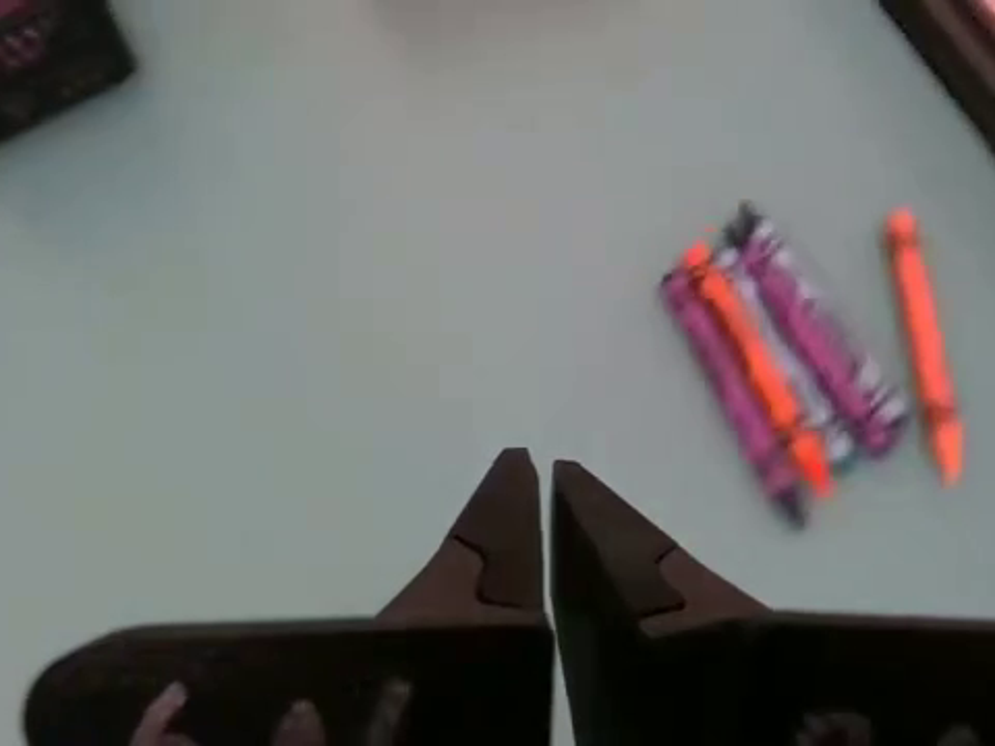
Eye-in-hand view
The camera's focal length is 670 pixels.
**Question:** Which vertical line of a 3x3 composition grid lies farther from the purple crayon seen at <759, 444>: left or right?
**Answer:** left

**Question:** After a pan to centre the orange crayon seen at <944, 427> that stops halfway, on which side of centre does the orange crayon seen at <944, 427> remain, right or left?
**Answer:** right

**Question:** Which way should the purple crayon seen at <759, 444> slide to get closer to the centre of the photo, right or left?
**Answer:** left

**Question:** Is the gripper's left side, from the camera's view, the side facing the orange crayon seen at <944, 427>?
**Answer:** no

